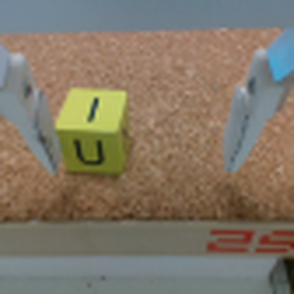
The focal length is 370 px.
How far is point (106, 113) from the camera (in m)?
0.192
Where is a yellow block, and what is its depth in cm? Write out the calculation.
Position in the image: (92, 127)
Opposite edges: (92, 92), (92, 169)
Size in pixels = 169 - 92 = 77 px
Real size ≈ 4.2 cm
Depth = focal length × real size / size in pixels = 370 × 4.2 / 77 = 20.2 cm
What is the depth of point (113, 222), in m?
0.194
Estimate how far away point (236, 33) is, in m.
0.313
